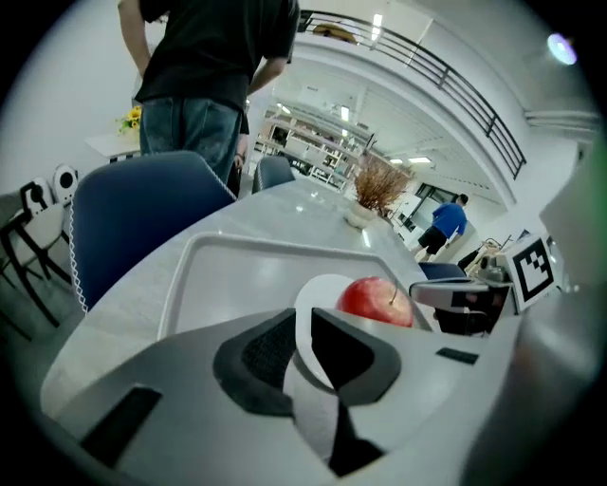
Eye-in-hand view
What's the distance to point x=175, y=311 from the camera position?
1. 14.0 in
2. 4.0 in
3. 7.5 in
2. 4.0 in

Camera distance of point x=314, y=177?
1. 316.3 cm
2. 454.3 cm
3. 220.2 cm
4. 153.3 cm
2. 454.3 cm

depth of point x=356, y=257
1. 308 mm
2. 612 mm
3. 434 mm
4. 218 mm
1. 308 mm

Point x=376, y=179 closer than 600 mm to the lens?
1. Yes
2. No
1. Yes

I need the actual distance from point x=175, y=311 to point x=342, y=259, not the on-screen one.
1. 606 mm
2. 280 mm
2. 280 mm

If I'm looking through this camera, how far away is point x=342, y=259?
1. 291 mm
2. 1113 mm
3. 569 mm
1. 291 mm

